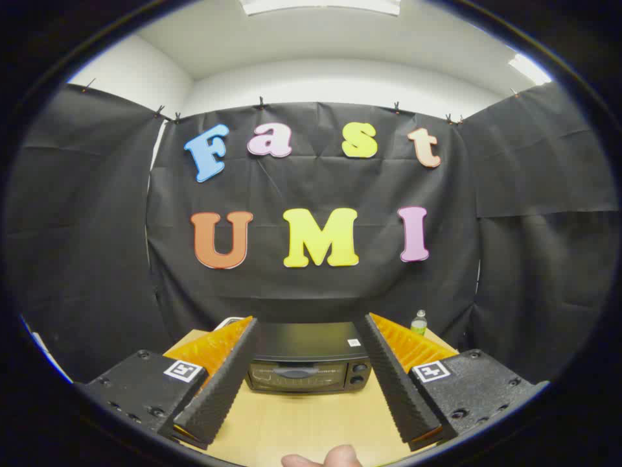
From the camera's viewpoint, the closer of the black toaster oven at <308, 366> and the spot at <317, 290> is the black toaster oven at <308, 366>.
From the camera's viewpoint, the closer of the small green-capped bottle at <419, 322> and the spot at <315, 321> is the small green-capped bottle at <419, 322>.
From the camera's viewpoint, the closer of the spot at <315, 391> and the spot at <472, 194> is the spot at <315, 391>.
